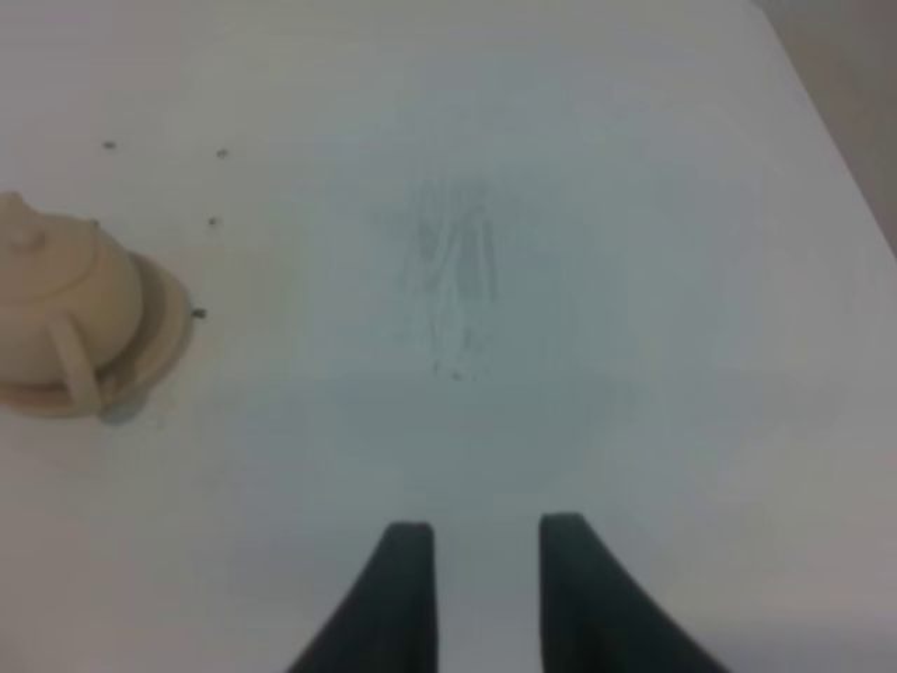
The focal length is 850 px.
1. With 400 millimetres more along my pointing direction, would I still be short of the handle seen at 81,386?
nope
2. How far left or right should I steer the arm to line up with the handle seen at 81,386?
left: 0.160 metres
